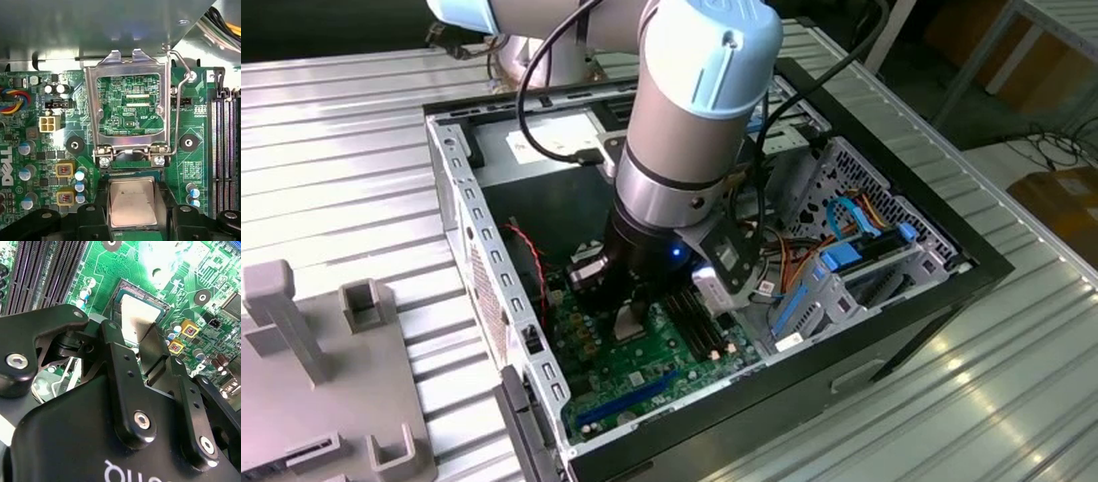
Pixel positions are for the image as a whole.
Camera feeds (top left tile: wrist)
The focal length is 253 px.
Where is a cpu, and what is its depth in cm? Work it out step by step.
Pixel: (133, 202)
Endpoints: (130, 178), (133, 226)
Apparent size = sqrt((133 - 130)^2 + (226 - 178)^2) = 48 px
Real size ≈ 3.1 cm
Depth = focal length * real size / apparent size = 253 * 3.1 / 48 = 16.3 cm
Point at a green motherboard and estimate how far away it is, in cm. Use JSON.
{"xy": [16, 145], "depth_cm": 16.8}
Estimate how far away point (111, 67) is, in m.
0.139
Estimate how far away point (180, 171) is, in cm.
16.7
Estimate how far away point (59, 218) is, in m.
0.104
